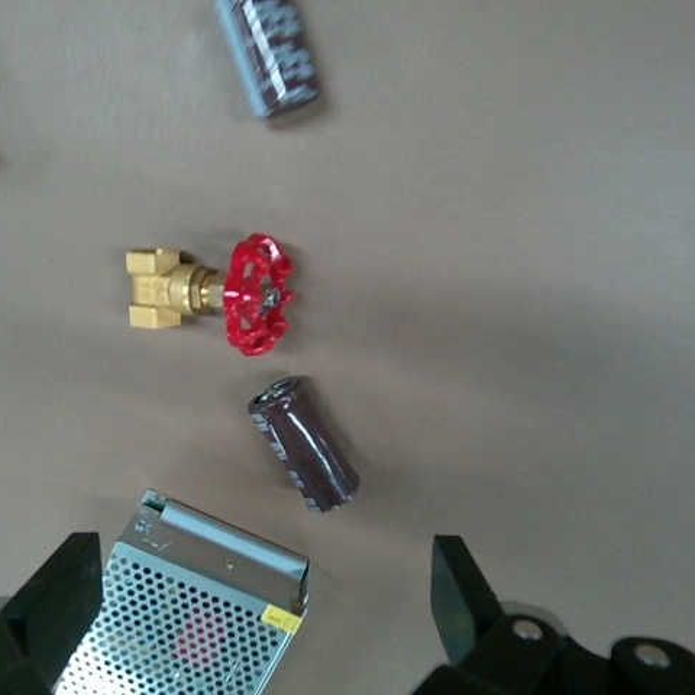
Euclidean distance to the dark brown cylindrical electrolytic capacitor at <285, 413> from fingertips:
10 cm
tool tip to the red valve at <257, 296> along axis:
7 cm
gripper line-up move for the red valve at <257, 296>:
1 cm to the left, 8 cm up
the red-handled brass valve at <173, 288> lateral position vs fingertips:
5 cm to the left
